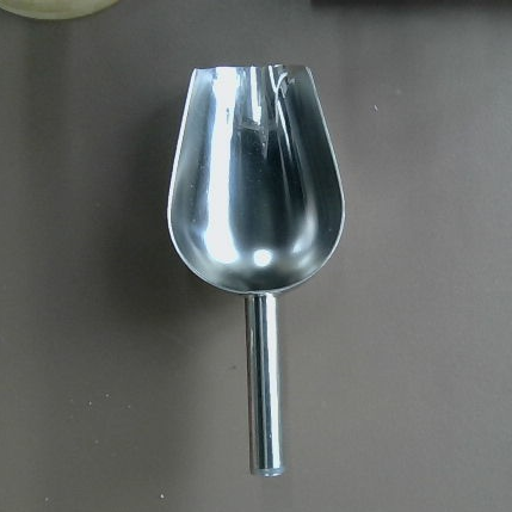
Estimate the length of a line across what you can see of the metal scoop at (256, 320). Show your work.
True size ≈ 23.3 cm
Edge pixels: (256, 67), (256, 473)
Size in pixels = 473 - 67 = 406 px
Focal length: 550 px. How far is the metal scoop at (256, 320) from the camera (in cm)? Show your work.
Distance from the camera = focal length * true size / size in pixels = 550 * 23.3 / 406 = 31.6 cm
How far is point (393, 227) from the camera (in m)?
0.342
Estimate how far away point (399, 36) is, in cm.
34.5
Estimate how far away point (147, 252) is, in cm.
34.1
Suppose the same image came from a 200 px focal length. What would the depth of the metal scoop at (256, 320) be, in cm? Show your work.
Distance from the camera = focal length * true size / size in pixels = 200 * 23.3 / 406 = 11.5 cm
